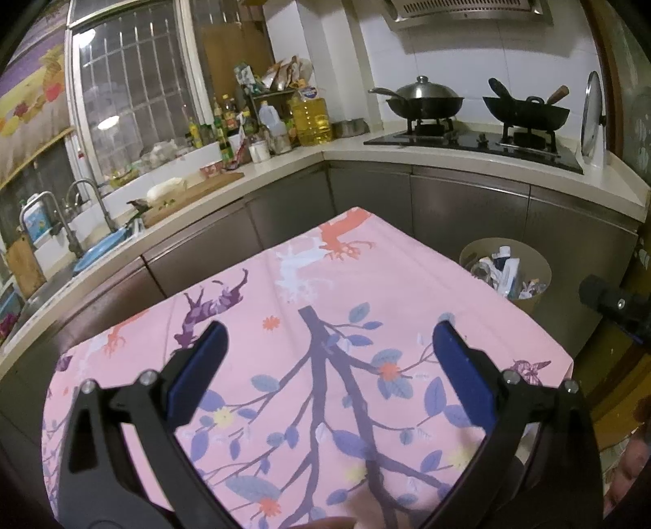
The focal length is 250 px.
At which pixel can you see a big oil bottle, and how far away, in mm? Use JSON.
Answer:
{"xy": [310, 121], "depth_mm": 1058}

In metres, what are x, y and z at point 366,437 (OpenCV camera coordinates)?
(0.041, 0.203, 0.230)

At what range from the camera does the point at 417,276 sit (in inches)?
16.40

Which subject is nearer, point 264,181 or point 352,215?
point 352,215

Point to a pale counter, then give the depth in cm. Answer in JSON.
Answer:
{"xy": [468, 156], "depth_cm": 55.7}

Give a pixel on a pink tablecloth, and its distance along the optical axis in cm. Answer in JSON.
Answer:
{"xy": [390, 285], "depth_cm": 41.6}

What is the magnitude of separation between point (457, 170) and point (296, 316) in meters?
0.570

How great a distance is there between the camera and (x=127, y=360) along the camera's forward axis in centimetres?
36.3

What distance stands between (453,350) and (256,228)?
828 mm

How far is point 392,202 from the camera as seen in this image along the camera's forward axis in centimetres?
83.7

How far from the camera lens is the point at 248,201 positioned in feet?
2.609

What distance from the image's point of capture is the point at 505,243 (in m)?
0.489

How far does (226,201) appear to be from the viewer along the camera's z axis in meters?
0.730

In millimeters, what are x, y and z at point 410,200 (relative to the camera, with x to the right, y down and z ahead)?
(262, -189, 777)

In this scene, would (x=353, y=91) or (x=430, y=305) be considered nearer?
(x=430, y=305)

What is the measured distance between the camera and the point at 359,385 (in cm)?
28.6

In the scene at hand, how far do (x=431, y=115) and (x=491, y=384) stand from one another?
2.969ft

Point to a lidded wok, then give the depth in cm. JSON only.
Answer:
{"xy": [422, 99], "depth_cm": 67.5}

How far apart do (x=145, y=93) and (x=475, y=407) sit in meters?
1.686

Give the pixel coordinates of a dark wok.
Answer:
[524, 111]

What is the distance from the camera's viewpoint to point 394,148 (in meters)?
0.741

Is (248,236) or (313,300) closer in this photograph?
(313,300)

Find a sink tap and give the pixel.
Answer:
(106,214)
